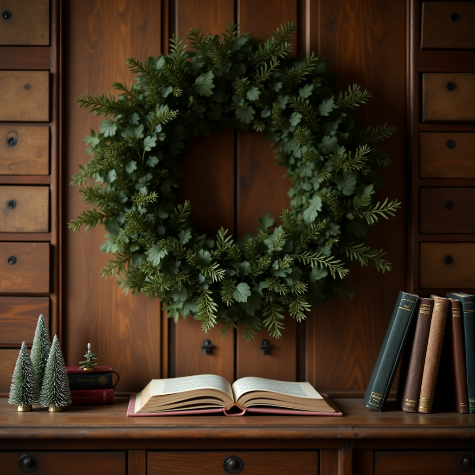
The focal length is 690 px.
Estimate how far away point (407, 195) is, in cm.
116.7
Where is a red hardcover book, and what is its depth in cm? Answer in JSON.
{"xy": [92, 397], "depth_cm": 107.2}
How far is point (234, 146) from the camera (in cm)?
116.8
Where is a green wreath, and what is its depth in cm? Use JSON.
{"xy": [302, 149], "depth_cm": 110.7}
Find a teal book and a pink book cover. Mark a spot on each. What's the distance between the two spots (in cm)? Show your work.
Teal book: pixel (391, 350), depth ≈ 105.0 cm
Pink book cover: pixel (233, 414), depth ≈ 102.4 cm
Offset across the image ≈ 25.8 cm
Depth offset = 105.0 - 102.4 = 2.6 cm
Distance = sqrt(offset across the image^2 + depth offset^2) = sqrt(25.8^2 + 2.6^2) = 25.9 cm
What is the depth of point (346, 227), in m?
1.107
